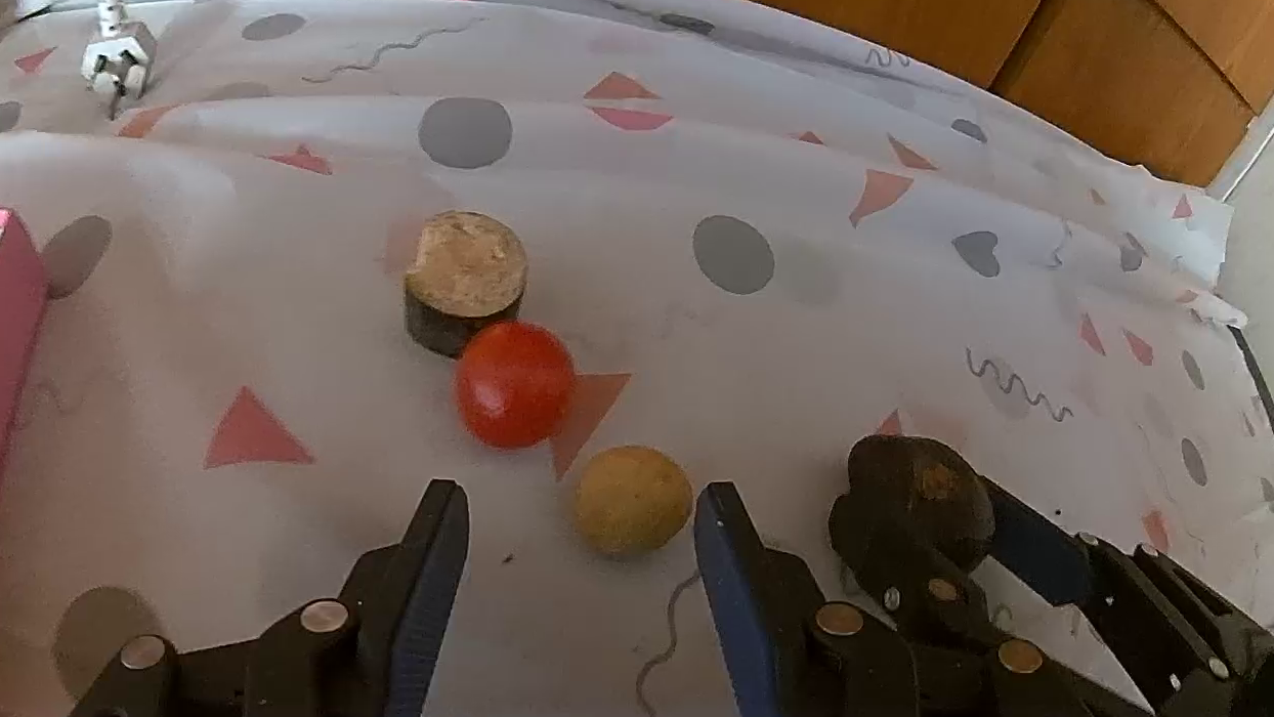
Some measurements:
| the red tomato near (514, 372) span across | 2.7 cm |
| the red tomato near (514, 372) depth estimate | 14.3 cm |
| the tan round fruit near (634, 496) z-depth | 13.3 cm |
